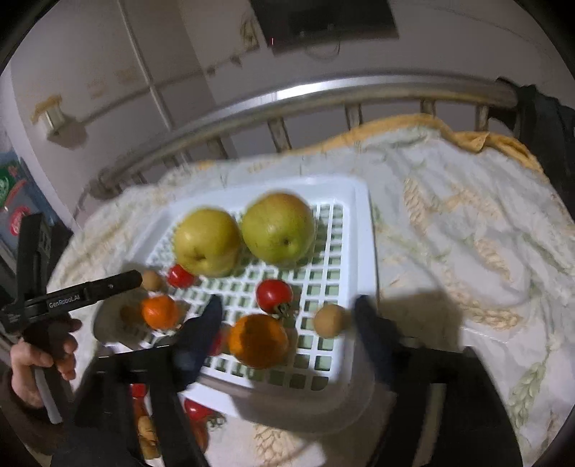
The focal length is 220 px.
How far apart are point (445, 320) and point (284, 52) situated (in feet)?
4.755

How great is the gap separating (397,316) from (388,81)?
0.345m

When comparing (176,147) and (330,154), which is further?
(176,147)

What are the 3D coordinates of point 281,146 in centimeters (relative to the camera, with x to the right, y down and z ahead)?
(-0.7, -17.9, 39.6)

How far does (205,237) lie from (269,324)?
0.092 m

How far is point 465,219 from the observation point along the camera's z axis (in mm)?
182

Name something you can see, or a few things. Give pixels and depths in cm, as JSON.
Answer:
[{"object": "metal bed rail", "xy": [323, 89], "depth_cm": 29.6}, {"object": "smaller orange", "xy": [160, 311], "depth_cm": 17.3}, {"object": "flower-patterned bedspread", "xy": [467, 234], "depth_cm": 17.0}, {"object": "red tomato", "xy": [274, 295], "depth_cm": 16.3}]

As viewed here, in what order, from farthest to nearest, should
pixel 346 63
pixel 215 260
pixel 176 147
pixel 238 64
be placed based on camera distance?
pixel 238 64 > pixel 346 63 > pixel 176 147 > pixel 215 260

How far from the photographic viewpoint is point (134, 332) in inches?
7.73

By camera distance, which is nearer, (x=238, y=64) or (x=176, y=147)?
(x=176, y=147)

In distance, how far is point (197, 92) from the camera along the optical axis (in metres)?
1.076

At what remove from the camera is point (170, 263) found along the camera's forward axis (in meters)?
0.263

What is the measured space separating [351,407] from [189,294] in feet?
0.622

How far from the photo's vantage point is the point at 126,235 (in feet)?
1.226

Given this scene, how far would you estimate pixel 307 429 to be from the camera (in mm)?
89

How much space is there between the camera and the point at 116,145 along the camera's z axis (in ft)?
2.059

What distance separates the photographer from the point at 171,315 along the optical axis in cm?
18.0

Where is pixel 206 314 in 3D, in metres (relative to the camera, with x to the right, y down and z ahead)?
(-0.036, 0.034, 0.094)
